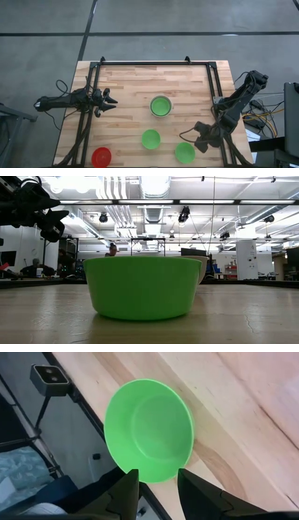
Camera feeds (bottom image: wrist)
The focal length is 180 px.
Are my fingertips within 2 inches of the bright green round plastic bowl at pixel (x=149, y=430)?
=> Nope.
